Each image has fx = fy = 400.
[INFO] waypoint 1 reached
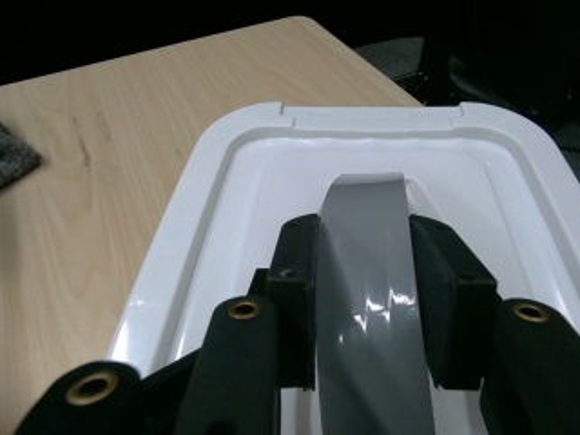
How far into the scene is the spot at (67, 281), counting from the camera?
305 mm
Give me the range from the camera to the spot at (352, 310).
82 mm
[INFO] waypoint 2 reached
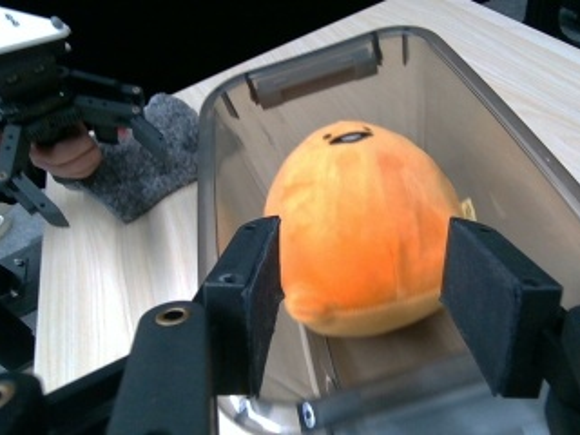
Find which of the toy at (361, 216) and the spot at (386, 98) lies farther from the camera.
the spot at (386, 98)
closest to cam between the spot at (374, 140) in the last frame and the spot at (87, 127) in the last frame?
the spot at (374, 140) in the last frame
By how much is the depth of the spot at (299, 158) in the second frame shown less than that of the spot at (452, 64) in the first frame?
1287 mm
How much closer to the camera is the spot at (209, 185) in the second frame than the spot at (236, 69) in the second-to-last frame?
282 mm
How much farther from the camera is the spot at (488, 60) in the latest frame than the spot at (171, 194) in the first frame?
69 mm
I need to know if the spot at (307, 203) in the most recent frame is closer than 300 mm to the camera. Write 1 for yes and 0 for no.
1
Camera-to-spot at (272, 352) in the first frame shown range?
58 mm
